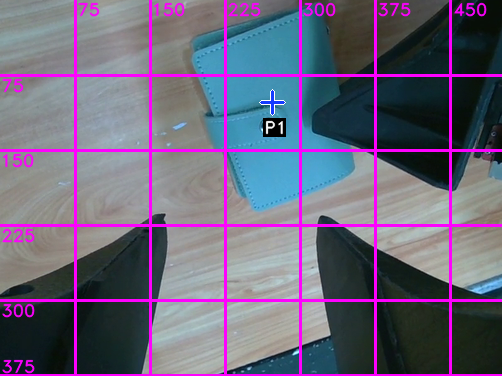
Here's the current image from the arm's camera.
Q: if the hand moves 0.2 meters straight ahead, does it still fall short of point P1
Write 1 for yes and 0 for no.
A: 0
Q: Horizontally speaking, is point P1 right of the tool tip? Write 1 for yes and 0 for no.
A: 1
